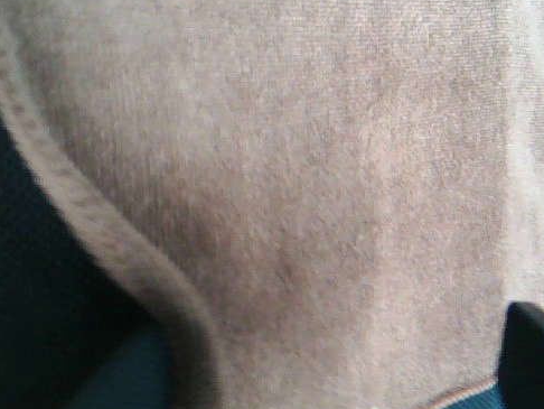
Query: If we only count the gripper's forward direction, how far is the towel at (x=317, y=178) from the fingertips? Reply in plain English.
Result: The forward offset of the towel at (x=317, y=178) from the gripper's fingertips along the gripper's pointing direction is 2.3 centimeters.
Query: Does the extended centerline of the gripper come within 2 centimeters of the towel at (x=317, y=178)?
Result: no
